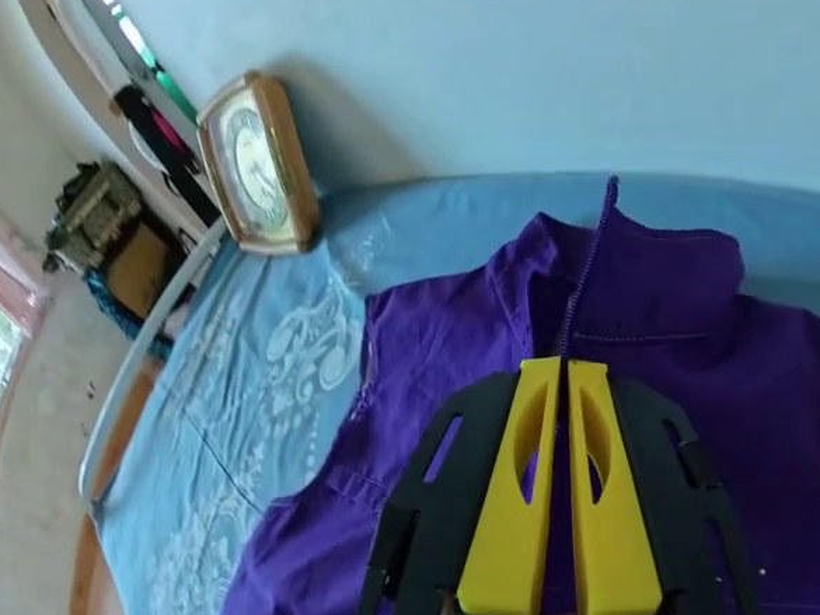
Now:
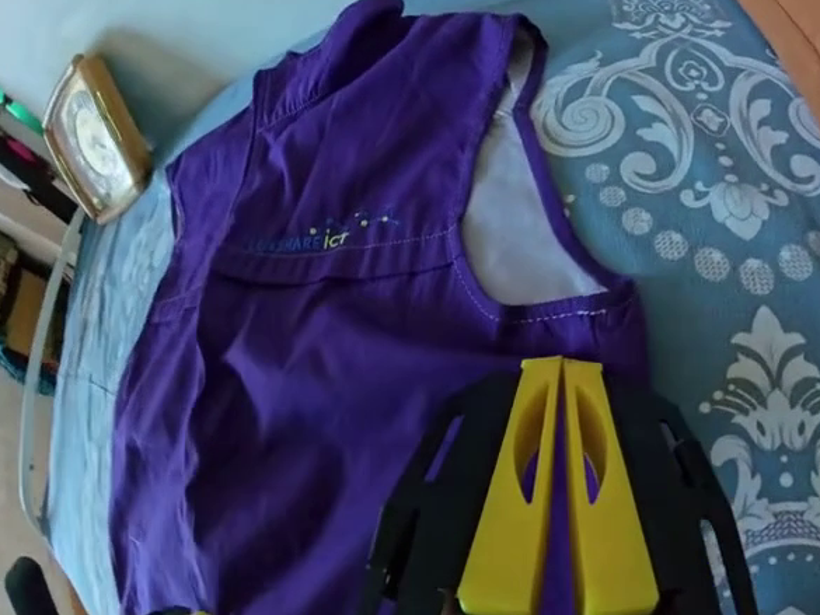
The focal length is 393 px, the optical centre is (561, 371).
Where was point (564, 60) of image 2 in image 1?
out of view
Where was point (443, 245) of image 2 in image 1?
out of view
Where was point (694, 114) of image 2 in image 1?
out of view
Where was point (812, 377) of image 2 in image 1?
out of view
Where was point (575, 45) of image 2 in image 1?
out of view
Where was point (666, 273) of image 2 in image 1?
out of view
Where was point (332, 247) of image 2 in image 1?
hidden
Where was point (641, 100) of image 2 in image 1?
out of view
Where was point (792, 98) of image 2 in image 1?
out of view
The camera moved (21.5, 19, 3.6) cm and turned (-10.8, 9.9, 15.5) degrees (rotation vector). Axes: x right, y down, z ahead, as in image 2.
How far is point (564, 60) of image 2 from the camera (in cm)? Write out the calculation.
Same point in image 1: out of view, so can't triangulate
Depth by eye ≈ 27.5 cm
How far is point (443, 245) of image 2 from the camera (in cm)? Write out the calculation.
Same point in image 1: out of view, so can't triangulate
Depth by eye ≈ 25.1 cm
